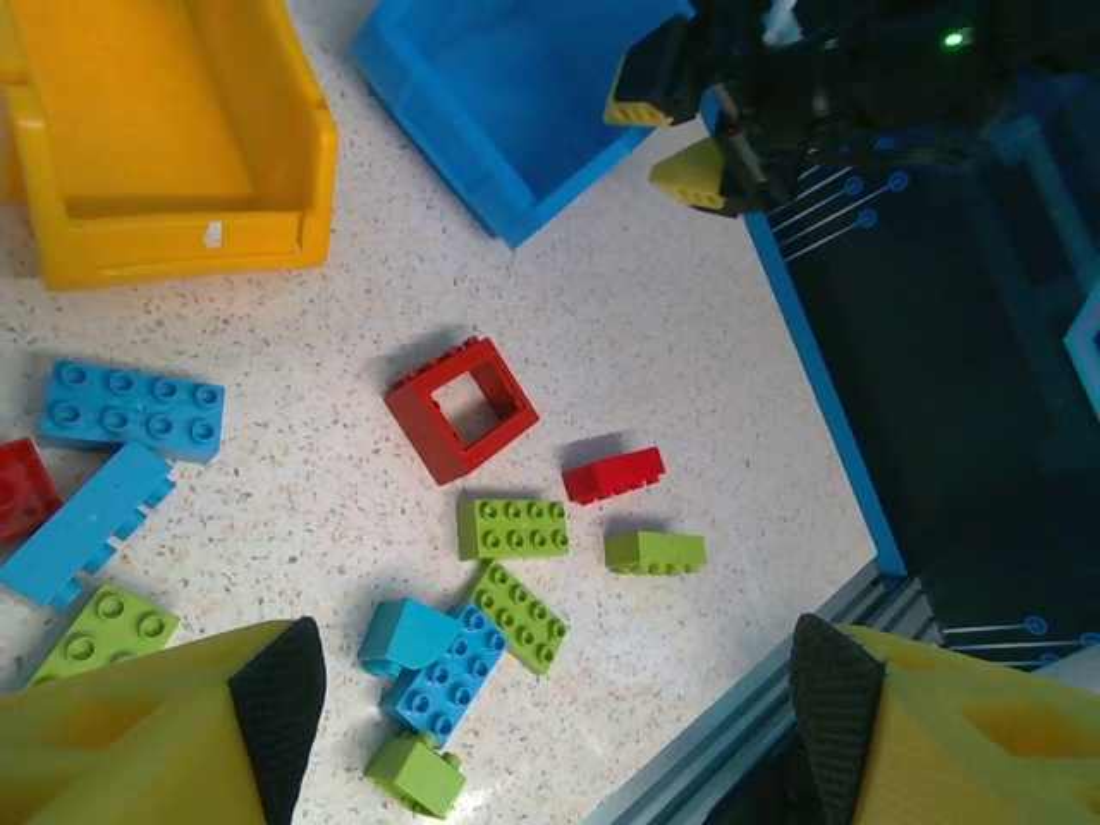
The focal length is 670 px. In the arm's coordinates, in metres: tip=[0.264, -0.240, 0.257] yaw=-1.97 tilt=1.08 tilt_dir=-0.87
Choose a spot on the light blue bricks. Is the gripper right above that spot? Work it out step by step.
Light blue bricks: pixel (134, 409)
Where the gripper would land: (168, 691)
Error right in the image ≈ -0.040 m
Error up in the image ≈ 0.105 m
Image right, in the arm's axes = (cos(yaw), sin(yaw)) = (cos(-1.97), sin(-1.97)) = (-0.389, -0.921)
Image up, in the arm's axes = (-sin(yaw), cos(yaw)) = (0.921, -0.389)
Move = error right × image right + error up × image up = -0.040 × (-0.389, -0.921) + 0.105 × (0.921, -0.389) = (0.112, -0.004) m
Goal = tip + move = (0.264, -0.240) + (0.112, -0.004) = (0.376, -0.244) m
Distance to move = √(0.112² + (-0.004)²) = 0.112 m
Lined up (within 0.02 m)? 0.112 ≥ 0.02, so no
